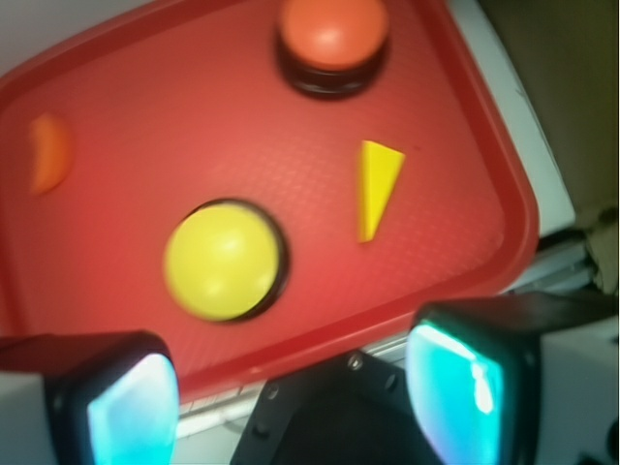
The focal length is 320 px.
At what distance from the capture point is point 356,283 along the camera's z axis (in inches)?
9.36

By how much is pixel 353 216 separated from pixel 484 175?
10.5 cm

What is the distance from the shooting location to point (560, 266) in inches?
8.95

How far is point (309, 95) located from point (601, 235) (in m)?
0.246

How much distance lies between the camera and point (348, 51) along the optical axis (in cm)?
21.6

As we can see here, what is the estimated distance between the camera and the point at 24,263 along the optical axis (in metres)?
0.252

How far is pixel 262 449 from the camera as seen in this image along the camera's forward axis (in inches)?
8.56

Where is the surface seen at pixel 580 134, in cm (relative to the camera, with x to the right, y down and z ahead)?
(20.6, -7.4, 21.0)

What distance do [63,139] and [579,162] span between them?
410 millimetres

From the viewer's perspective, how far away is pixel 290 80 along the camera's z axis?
9.82 inches

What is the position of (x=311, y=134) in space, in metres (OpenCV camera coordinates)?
(0.013, -0.080, 0.248)

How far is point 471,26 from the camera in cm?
25.1

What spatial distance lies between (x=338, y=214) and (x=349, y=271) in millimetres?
44

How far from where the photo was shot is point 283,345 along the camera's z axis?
233mm

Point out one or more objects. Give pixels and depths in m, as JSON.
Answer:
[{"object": "wedge", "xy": [377, 189], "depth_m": 0.228}, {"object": "yellow button", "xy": [224, 261], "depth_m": 0.206}]
